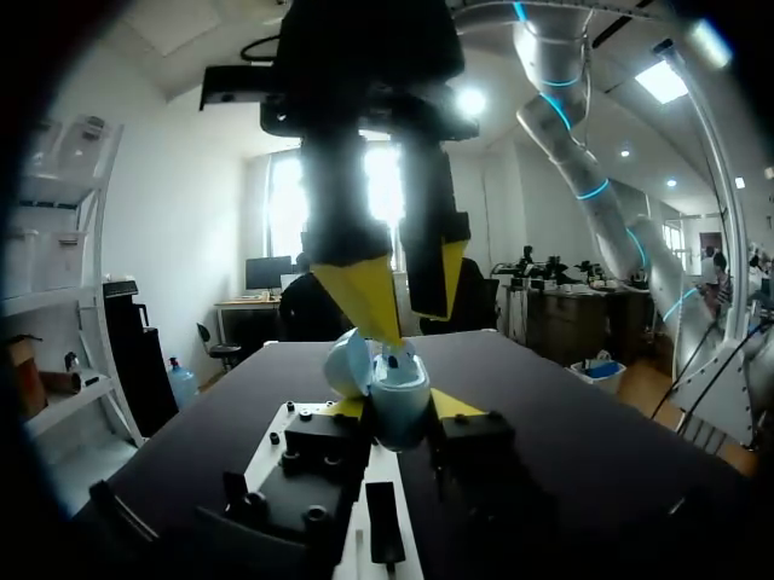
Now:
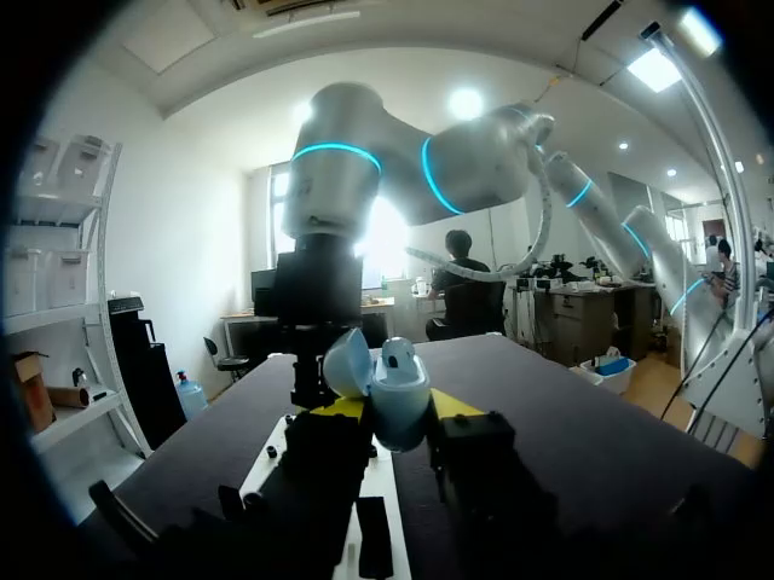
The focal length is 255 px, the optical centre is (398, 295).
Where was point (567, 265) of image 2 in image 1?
[562, 267]
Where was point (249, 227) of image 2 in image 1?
[246, 215]
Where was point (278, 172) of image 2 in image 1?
[277, 160]
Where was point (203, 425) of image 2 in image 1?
[199, 413]
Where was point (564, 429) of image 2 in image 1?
[559, 424]
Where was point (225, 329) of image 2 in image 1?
[218, 315]
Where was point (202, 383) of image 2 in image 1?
[194, 370]
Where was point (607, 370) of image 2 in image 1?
[597, 373]
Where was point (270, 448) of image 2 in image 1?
[272, 435]
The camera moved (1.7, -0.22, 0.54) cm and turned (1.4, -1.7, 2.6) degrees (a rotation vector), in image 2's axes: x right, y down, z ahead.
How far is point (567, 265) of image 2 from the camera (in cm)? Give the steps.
In image 1: (562, 267)
Lens distortion: too large to triangulate
Estimated depth: about 168.7 cm
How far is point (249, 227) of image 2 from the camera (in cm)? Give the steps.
In image 1: (246, 215)
Lens distortion: too large to triangulate
Estimated depth: about 266.0 cm
